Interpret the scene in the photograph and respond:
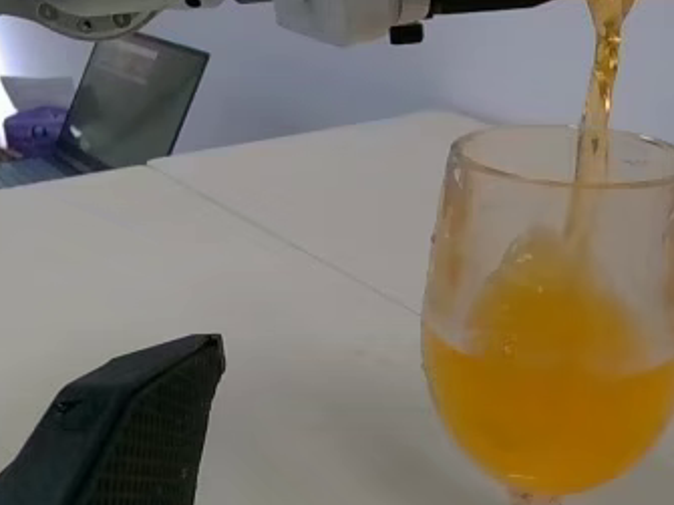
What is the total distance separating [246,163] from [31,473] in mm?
698

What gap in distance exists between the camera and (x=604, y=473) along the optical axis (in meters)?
0.183

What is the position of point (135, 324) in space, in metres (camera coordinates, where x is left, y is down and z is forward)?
(0.114, 0.041, 0.459)

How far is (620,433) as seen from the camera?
0.176 m

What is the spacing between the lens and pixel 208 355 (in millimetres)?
100

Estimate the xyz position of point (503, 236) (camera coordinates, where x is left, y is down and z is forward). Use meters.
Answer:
(-0.036, -0.004, 0.171)

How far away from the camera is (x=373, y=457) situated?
0.347m

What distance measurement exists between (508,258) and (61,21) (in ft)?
0.564

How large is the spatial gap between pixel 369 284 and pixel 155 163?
31.5 cm

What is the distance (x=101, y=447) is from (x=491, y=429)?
5.07 inches

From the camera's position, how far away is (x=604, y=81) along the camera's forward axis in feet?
0.639

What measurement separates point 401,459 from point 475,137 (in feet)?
0.651

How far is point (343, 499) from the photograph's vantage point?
0.321 meters

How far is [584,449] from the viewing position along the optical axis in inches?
6.97

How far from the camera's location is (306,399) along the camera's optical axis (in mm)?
389

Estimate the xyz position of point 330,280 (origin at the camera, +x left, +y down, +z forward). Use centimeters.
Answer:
(0.5, 1.8, 52.4)

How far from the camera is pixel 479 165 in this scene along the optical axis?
0.175m
